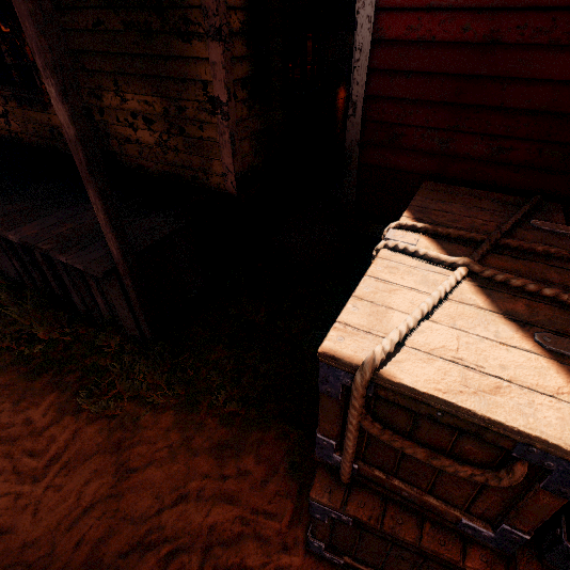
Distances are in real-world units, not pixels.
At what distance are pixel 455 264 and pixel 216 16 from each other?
133 inches

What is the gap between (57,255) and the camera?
3.44 meters

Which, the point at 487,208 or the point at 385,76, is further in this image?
the point at 385,76

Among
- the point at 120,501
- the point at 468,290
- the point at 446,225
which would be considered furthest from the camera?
the point at 120,501

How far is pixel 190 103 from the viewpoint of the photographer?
4.07 metres

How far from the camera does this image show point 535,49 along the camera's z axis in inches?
93.5

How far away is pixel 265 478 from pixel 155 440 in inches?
39.0

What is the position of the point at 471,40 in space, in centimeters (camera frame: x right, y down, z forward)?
(146, -191, 252)

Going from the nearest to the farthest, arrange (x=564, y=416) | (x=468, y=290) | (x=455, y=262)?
(x=564, y=416)
(x=468, y=290)
(x=455, y=262)

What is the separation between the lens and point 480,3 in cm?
238

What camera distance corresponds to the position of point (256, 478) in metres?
2.70

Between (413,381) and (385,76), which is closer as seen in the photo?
(413,381)

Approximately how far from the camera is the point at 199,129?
13.8ft

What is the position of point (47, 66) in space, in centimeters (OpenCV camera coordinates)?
(-147, -137, 221)

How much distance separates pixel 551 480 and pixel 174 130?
15.8ft

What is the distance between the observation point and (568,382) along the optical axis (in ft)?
3.81

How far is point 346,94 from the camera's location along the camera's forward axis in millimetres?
6552

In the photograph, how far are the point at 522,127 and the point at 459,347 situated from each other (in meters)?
2.41

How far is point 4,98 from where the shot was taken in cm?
585

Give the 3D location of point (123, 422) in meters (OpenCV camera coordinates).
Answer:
(-1.40, 1.20, 3.12)

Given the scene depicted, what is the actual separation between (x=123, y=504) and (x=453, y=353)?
261 cm

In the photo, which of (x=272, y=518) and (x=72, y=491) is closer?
(x=272, y=518)

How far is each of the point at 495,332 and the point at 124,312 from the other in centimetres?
336
